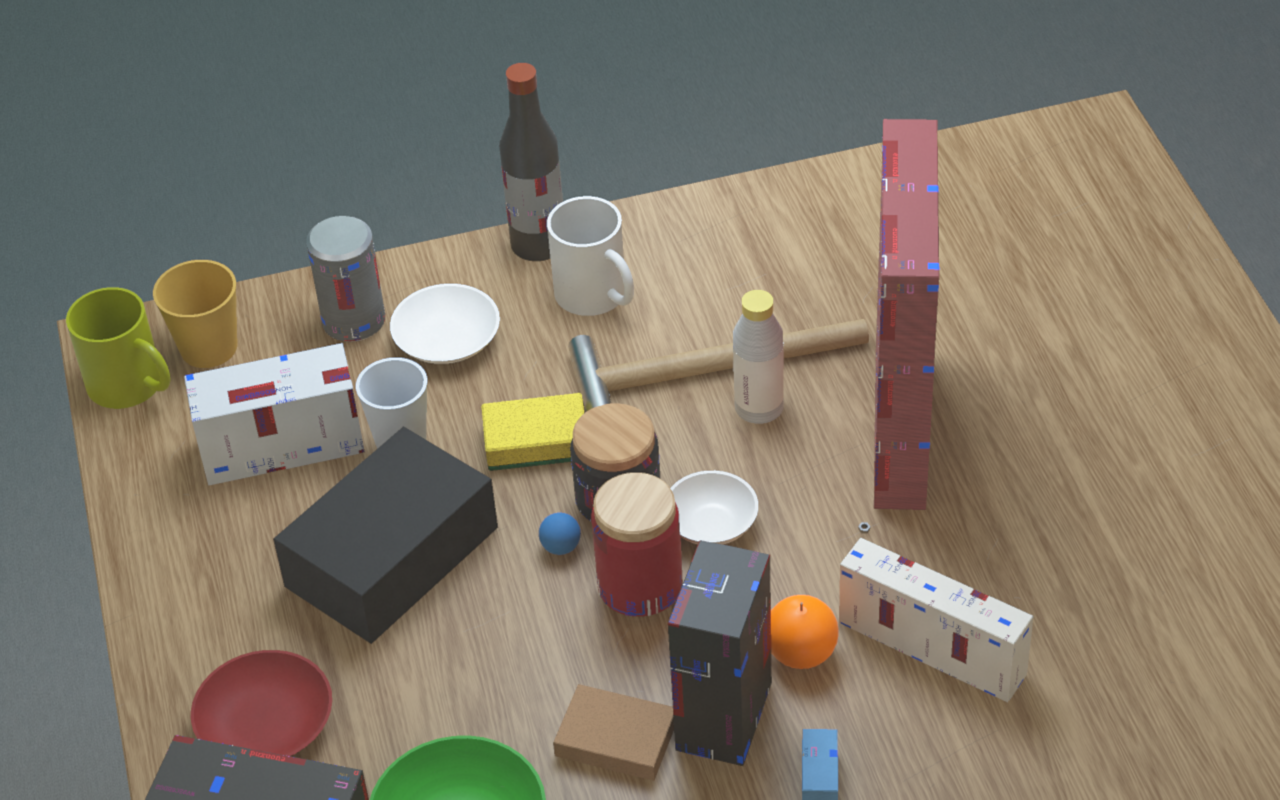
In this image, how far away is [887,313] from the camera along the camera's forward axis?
85.35 inches

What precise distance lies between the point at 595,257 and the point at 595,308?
0.071m

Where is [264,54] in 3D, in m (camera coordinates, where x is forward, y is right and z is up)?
(4.175, -0.634, 0.583)

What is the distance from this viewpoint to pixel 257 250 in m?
3.837

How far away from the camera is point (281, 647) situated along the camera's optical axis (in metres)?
2.275

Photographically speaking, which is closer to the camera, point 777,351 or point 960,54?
point 777,351

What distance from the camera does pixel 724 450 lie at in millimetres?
2419

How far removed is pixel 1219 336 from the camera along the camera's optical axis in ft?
8.186

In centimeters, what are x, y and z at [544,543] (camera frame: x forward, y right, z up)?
(231.7, -8.9, -13.4)

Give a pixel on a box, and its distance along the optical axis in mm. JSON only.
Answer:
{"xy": [615, 732], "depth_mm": 2165}

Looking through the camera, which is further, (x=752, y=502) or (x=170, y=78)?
(x=170, y=78)

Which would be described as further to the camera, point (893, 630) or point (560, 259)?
point (560, 259)

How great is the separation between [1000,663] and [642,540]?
0.332 m

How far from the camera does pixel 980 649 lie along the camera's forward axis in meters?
2.165

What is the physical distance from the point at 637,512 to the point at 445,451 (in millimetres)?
229

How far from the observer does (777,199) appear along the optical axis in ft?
8.753

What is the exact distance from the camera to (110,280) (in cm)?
380.5

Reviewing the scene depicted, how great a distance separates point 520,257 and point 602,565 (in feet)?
1.614
